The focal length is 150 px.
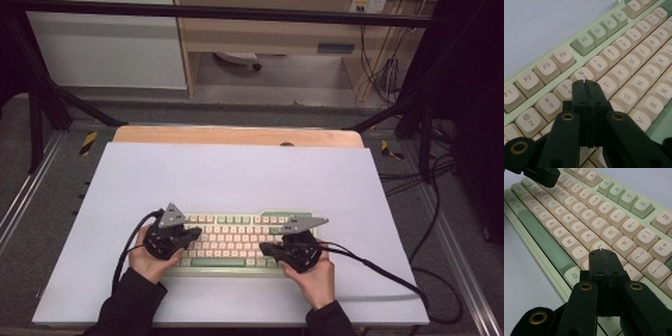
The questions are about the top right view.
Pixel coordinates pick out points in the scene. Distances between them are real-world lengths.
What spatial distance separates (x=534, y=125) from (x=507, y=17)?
17.9cm

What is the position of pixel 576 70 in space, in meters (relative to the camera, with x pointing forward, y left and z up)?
(0.141, 0.011, 0.013)

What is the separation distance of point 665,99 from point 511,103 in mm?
126

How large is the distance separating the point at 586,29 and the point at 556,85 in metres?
0.071

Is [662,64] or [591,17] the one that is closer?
[662,64]

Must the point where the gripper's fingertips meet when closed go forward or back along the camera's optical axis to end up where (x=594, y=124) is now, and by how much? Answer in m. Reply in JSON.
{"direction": "back", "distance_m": 0.039}

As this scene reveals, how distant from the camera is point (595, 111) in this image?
7.4 centimetres

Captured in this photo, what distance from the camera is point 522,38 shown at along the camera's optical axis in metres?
0.190

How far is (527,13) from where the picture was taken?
216 millimetres

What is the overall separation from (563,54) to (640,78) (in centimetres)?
7.3

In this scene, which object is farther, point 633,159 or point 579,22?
point 579,22

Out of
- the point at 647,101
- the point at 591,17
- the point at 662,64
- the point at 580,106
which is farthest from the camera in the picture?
the point at 591,17

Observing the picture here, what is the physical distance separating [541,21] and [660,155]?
215 millimetres

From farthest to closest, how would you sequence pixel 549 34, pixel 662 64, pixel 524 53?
1. pixel 549 34
2. pixel 524 53
3. pixel 662 64

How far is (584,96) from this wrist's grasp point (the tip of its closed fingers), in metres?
0.034

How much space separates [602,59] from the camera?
14.3 cm

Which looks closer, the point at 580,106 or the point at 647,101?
the point at 580,106

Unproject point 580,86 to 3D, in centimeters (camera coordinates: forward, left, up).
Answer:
(8.8, 0.5, -0.1)

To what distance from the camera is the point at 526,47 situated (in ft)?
0.604

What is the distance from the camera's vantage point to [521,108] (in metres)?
0.115

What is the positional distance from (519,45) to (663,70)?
0.544 feet

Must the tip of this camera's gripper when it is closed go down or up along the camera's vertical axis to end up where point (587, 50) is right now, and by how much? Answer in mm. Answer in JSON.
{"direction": "up", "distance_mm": 40}

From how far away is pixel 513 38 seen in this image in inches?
7.40

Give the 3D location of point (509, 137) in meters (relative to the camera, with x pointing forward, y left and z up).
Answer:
(0.098, 0.053, -0.037)

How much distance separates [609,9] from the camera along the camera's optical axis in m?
0.243

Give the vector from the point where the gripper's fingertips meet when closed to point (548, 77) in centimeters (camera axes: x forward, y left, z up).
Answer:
(1.2, 2.9, 1.3)

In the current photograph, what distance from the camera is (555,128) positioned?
61 mm
